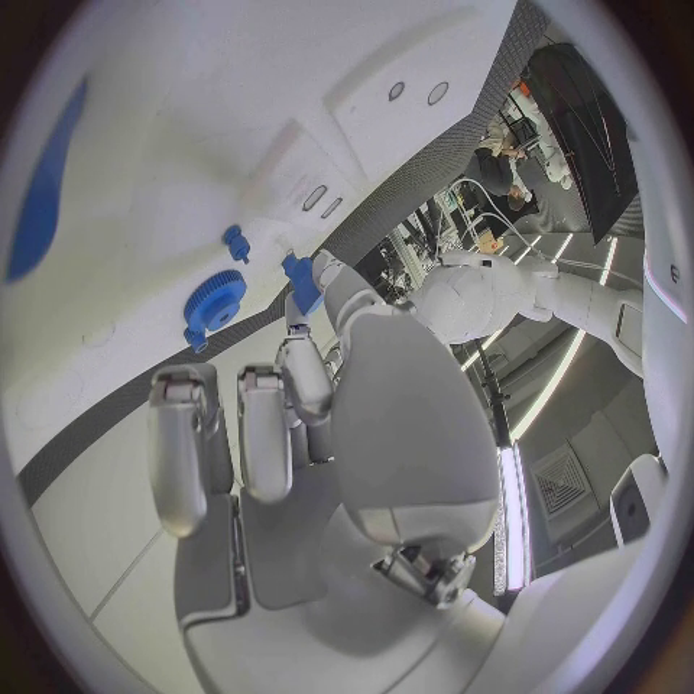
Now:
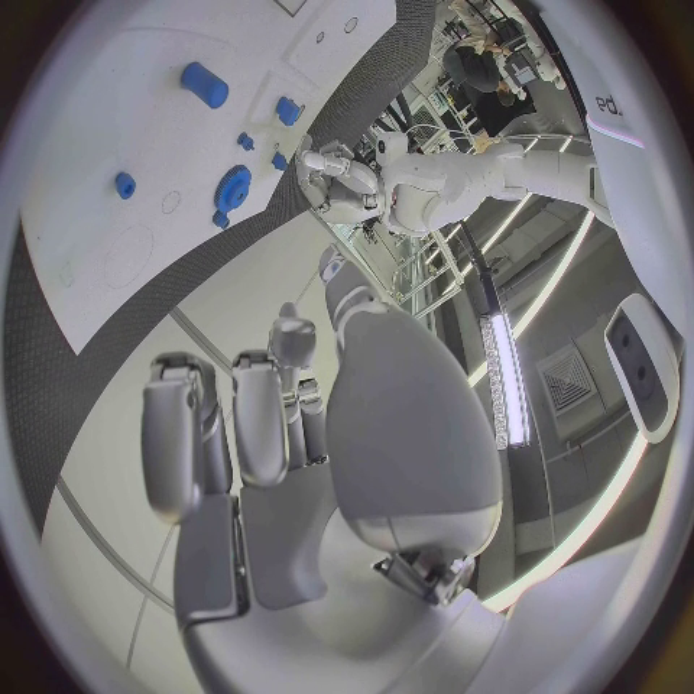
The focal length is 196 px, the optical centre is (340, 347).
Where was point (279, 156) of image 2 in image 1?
[292, 260]
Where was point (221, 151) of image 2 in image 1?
[191, 254]
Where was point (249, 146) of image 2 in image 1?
[241, 251]
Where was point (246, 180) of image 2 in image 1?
[237, 295]
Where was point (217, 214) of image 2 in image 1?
[189, 332]
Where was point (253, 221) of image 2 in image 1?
[249, 321]
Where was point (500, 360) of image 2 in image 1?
[506, 500]
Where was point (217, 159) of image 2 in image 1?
[183, 267]
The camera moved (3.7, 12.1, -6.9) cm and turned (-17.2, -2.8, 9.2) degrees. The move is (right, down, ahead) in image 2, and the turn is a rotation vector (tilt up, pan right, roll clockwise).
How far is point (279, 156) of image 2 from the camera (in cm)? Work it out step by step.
Match in image 1: (292, 260)
Lens distortion: too large to triangulate
Estimated depth ~ 25.7 cm
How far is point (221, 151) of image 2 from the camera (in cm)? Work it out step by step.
Match in image 1: (191, 254)
Lens distortion: too large to triangulate
Estimated depth ~ 15.6 cm
